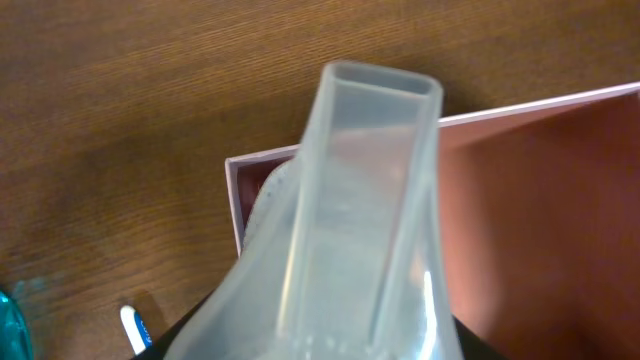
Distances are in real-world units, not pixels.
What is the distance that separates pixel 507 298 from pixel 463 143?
0.354 feet

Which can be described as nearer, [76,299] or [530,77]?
[76,299]

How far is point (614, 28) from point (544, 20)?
53 millimetres

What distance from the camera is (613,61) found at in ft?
0.788

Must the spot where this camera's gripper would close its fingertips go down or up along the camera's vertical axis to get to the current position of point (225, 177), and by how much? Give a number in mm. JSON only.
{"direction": "up", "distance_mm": 36}

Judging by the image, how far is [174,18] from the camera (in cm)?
23.7

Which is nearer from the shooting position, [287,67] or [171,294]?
[171,294]

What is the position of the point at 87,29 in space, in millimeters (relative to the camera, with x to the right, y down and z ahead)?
(-171, -111, 235)

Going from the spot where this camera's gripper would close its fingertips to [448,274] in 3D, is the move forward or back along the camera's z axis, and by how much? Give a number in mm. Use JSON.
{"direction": "forward", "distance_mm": 122}

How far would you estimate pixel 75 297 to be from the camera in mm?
212

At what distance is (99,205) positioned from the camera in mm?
220

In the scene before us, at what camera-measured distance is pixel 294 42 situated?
0.237 m

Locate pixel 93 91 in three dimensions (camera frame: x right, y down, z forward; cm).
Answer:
(-16.2, -6.4, 22.9)

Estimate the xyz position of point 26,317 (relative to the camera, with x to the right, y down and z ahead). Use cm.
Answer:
(-19.2, 8.9, 21.0)

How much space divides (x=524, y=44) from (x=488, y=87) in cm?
4.6

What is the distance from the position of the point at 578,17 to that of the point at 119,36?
344 millimetres

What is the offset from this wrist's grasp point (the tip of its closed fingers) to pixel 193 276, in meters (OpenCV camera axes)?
(-0.084, 0.030, 0.120)

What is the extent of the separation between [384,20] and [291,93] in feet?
0.293

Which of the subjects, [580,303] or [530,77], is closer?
[580,303]

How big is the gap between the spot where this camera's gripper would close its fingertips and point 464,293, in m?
0.160

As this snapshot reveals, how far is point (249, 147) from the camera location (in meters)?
0.226

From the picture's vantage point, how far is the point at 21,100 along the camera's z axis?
0.228 metres

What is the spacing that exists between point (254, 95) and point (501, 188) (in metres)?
0.185

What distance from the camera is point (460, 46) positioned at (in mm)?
239

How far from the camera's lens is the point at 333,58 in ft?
0.774
